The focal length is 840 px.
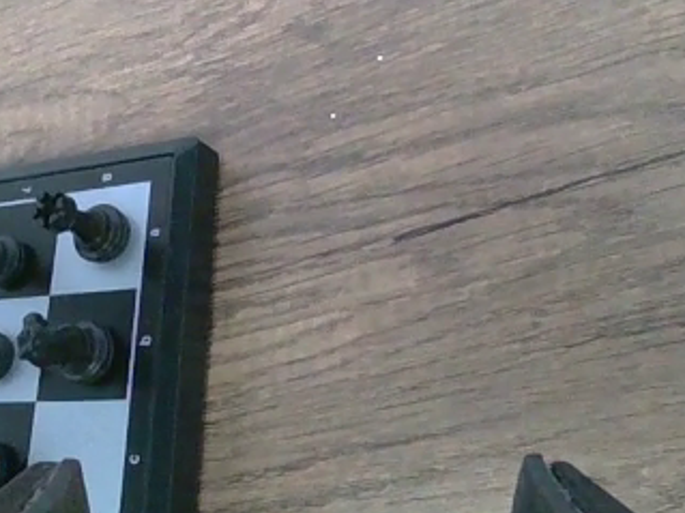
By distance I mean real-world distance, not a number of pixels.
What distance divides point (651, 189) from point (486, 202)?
4.1cm

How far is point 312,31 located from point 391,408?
12.0 cm

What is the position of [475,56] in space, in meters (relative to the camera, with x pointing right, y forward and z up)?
(0.038, 0.238, 0.057)

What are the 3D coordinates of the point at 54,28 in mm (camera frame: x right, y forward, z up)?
(-108, 305, 86)

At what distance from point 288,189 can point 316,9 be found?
0.201 feet

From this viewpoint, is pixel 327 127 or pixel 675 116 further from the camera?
pixel 327 127

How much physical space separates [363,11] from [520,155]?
7.1 cm

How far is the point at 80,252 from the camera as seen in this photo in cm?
24.2

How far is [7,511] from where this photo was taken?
77 millimetres

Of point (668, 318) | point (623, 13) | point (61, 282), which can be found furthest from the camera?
point (61, 282)

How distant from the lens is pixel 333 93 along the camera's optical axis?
0.25 m

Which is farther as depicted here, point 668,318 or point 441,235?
point 441,235

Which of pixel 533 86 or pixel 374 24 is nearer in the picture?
pixel 533 86

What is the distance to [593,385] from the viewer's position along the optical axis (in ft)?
0.67

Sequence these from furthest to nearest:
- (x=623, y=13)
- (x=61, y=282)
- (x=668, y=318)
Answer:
(x=61, y=282) > (x=623, y=13) > (x=668, y=318)

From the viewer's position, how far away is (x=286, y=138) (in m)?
0.25

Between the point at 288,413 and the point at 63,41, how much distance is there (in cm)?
16.8

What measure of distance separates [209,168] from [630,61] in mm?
122

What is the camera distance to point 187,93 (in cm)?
27.3

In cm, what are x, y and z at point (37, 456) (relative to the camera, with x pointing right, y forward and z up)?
(-8.6, 23.3, -5.6)

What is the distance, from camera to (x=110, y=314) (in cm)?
23.8

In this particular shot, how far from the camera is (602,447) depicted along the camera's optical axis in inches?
7.84

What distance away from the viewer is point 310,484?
22.1 centimetres
